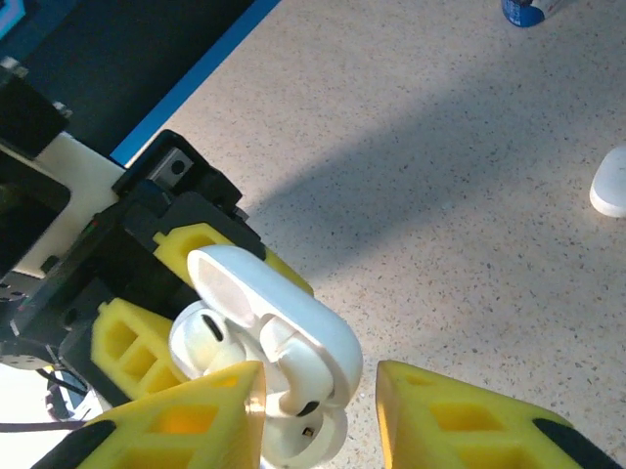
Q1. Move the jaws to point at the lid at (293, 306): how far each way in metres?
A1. Left 0.006m / up 0.017m.

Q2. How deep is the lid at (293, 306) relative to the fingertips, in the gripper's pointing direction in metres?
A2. 0.007m.

